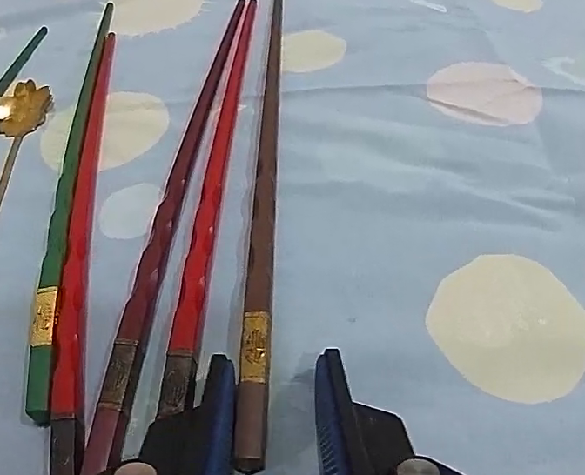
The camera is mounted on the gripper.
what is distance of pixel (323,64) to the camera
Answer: 21.9 cm
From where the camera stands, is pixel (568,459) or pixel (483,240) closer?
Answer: pixel (568,459)
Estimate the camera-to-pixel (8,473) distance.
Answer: 11.2 cm
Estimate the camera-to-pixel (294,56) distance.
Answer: 22.4 cm
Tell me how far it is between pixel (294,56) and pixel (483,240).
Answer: 11.9 cm
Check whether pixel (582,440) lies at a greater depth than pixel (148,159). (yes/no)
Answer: no
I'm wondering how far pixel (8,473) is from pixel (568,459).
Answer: 13.8 cm
